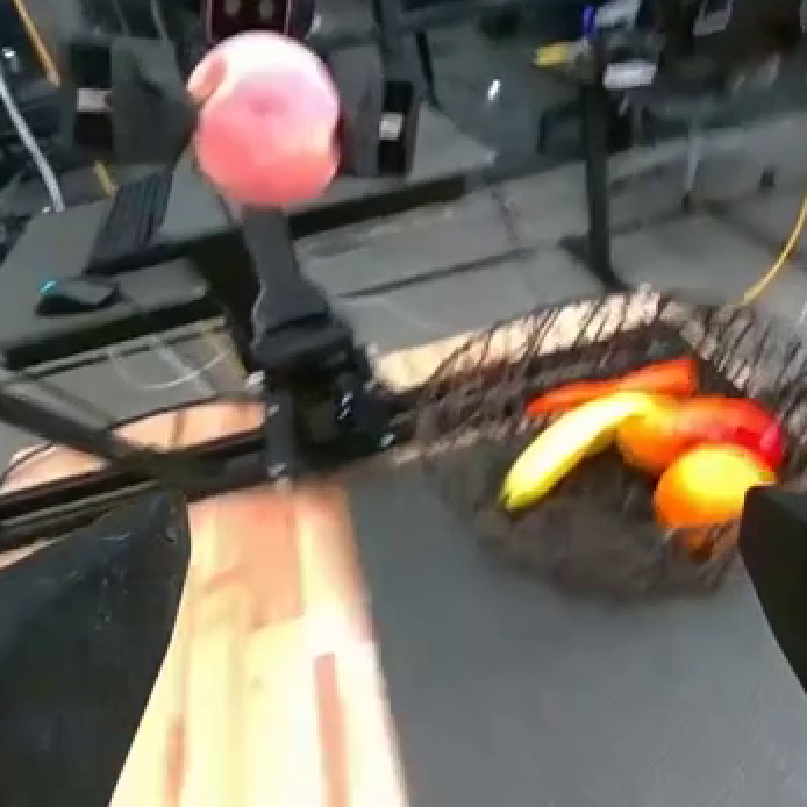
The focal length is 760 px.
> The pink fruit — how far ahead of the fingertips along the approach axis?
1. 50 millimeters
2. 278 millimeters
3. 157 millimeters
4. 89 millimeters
2
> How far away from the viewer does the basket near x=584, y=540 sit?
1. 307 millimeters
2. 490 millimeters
2
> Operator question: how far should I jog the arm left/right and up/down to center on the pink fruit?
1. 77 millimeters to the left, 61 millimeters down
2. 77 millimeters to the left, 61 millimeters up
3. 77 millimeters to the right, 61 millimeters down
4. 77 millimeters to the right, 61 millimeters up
2
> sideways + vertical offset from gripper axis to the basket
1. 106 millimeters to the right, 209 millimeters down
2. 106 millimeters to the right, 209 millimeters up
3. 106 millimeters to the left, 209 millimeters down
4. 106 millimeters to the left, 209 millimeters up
1
